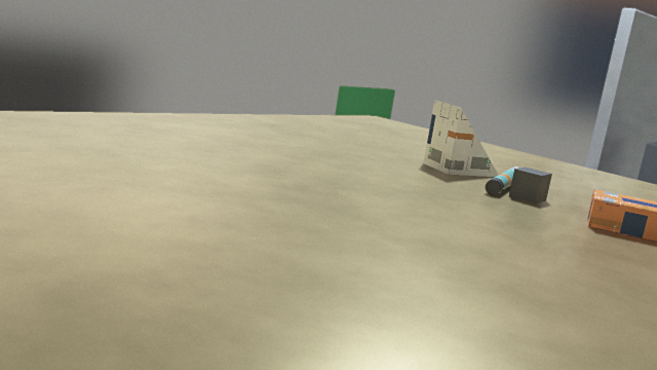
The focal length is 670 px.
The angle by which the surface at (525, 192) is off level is 90 deg.
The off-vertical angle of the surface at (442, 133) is 0 deg.
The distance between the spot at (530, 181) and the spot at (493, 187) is 3.3cm.
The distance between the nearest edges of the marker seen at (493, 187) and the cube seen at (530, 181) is 0.6cm.
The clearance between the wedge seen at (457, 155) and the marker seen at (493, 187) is 1.0cm.
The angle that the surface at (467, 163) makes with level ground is 90 deg.
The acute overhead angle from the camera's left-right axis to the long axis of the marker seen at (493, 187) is 63 deg.
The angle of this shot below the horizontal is 13 deg.
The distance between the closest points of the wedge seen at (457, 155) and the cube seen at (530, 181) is 6.8cm.
